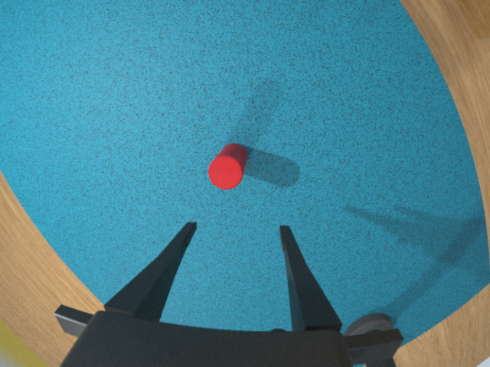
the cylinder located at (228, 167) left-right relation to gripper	left
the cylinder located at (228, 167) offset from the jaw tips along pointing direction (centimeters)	8
